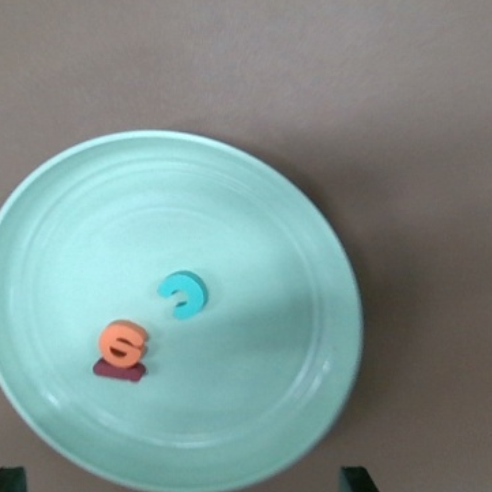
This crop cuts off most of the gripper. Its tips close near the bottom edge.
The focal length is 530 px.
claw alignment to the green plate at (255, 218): Right 3 centimeters and up 8 centimeters
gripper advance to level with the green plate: 10 centimeters
